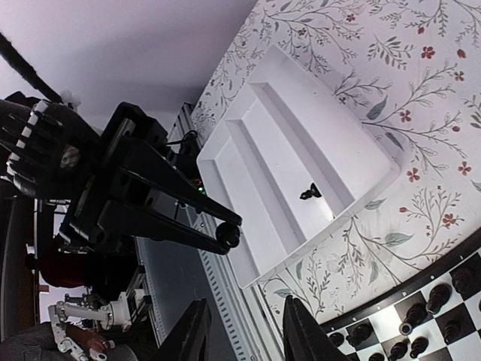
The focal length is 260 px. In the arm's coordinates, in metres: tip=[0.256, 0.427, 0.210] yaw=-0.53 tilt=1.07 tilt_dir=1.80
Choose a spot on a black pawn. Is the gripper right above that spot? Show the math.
Black pawn: pixel (419, 345)
Spot straight below the gripper: (401, 259)
Offset right in the image ≈ 0.027 m
Offset up in the image ≈ -0.083 m
Image right, in the arm's axes = (cos(yaw), sin(yaw)) = (cos(-0.53), sin(-0.53)) = (0.863, -0.506)
Image up, in the arm's axes = (-sin(yaw), cos(yaw)) = (0.506, 0.863)
Move = offset right · image right + offset up · image up = 0.027 · (0.863, -0.506) + (-0.083) · (0.506, 0.863) = (-0.019, -0.085) m
New position = tip + move = (0.256, 0.427) + (-0.019, -0.085) = (0.237, 0.342) m
Distance to move = √((-0.019)² + (-0.085)²) = 0.087 m
Lined up (within 0.02 m)? 0.087 ≥ 0.02, so no
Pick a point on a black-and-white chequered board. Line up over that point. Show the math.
Black-and-white chequered board: pixel (389, 320)
Spot straight below the gripper: (401, 259)
Offset right in the image ≈ -0.008 m
Offset up in the image ≈ -0.060 m
Image right, in the arm's axes = (cos(yaw), sin(yaw)) = (cos(-0.53), sin(-0.53)) = (0.863, -0.506)
Image up, in the arm's axes = (-sin(yaw), cos(yaw)) = (0.506, 0.863)
Move = offset right · image right + offset up · image up = -0.008 · (0.863, -0.506) + (-0.060) · (0.506, 0.863) = (-0.037, -0.048) m
New position = tip + move = (0.256, 0.427) + (-0.037, -0.048) = (0.219, 0.379) m
Distance to move = √((-0.037)² + (-0.048)²) = 0.061 m
Already lined up (within 0.02 m)? 0.061 ≥ 0.02, so no
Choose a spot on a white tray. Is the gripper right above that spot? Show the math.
White tray: pixel (274, 146)
Spot straight below the gripper: (401, 259)
Offset right in the image ≈ -0.165 m
Offset up in the image ≈ 0.167 m
Image right, in the arm's axes = (cos(yaw), sin(yaw)) = (cos(-0.53), sin(-0.53)) = (0.863, -0.506)
Image up, in the arm's axes = (-sin(yaw), cos(yaw)) = (0.506, 0.863)
Move = offset right · image right + offset up · image up = -0.165 · (0.863, -0.506) + 0.167 · (0.506, 0.863) = (-0.058, 0.228) m
New position = tip + move = (0.256, 0.427) + (-0.058, 0.228) = (0.198, 0.655) m
Distance to move = √((-0.058)² + 0.228²) = 0.235 m
Lined up (within 0.02 m)? 0.235 ≥ 0.02, so no
